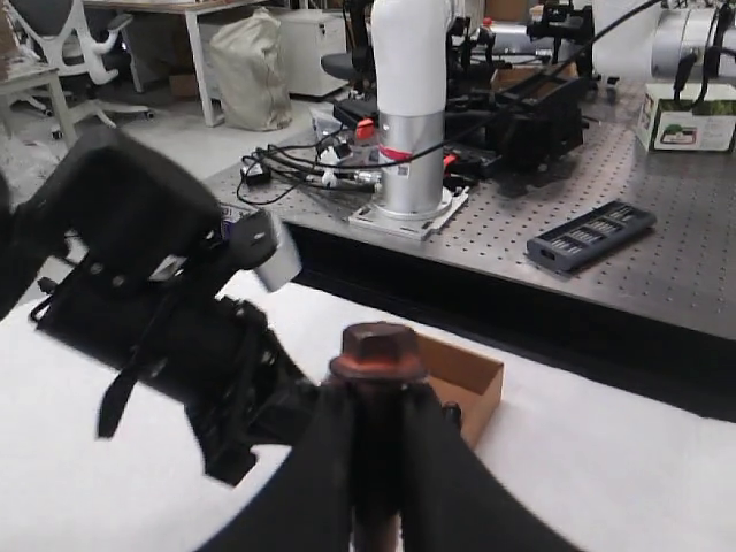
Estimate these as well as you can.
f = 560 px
Input: Taking depth into account, what's the distance between the bolt at (376, 347) and the spot at (93, 59)?
1. 1.91 metres 2. 0.48 metres 3. 0.96 metres 4. 3.80 metres
Output: 4
Input: Tell me how far into the scene the spot at (635, 138) sits, measured from the camera.
1. 1.07 metres 2. 2.23 metres 3. 0.51 metres
Output: 1
Input: How far apart, point to point, are the spot at (29, 418) and the spot at (343, 314)?
1. 0.37 metres 2. 0.22 metres
Output: 1
Input: The bolt at (376, 347) is how far from the camera?
1. 0.10 metres 2. 0.16 metres
Output: 1
Input: the camera and the spot at (343, 314) less than 0.5 metres apart?
1. Yes 2. No
Output: 2
Input: What depth would a depth sensor at the camera report for the spot at (93, 59)?
1. 3.33 metres 2. 6.81 metres
Output: 1
Input: Of the two, the spot at (24, 121) and the spot at (635, 336), which one is farther back?
1. the spot at (24, 121) 2. the spot at (635, 336)
Output: 1
Input: How far into the scene is the spot at (73, 466), counting from the camera?
1. 0.56 metres 2. 0.89 metres
Output: 1
